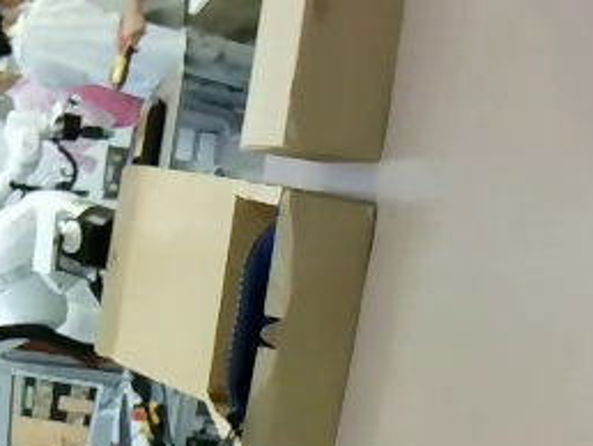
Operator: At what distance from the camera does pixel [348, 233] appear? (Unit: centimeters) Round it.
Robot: 71
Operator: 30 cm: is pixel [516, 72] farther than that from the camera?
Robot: Yes.
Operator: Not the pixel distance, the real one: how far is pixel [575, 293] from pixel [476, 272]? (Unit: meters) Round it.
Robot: 0.11
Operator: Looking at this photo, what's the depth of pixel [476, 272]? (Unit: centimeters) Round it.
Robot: 53
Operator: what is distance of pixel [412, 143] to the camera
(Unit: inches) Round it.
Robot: 26
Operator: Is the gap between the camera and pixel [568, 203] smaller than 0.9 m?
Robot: Yes.
